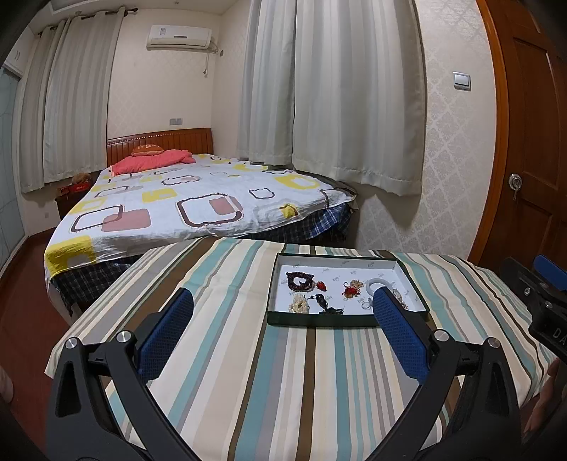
camera to the striped tabletop located at (220,355) distance pls
Give it in cm. A rough figure will do. Say it as you would aloud. -> Thirty centimetres
camera to the blue plaid sheet located at (301,227) distance pls
Give it in cm. A rough figure will do. Say it as you would aloud. -> One hundred five centimetres
camera to pixel (101,211) distance pls
Give it in cm. A rough figure will do. Say it as you would aloud. -> Sixty-seven centimetres
camera to pixel (143,150) distance pls
Give it in cm. A rough figure will do. Say it as you would aloud. -> One hundred eighty-two centimetres
camera to the bedspread located at (184,209) distance pls
Give it in cm. A rough figure will do. Say it as you would aloud. -> Seventy-nine centimetres
camera to the pillow located at (149,165) distance pls
Give it in cm. A rough figure will do. Say it as you would aloud. -> One hundred seventy-six centimetres
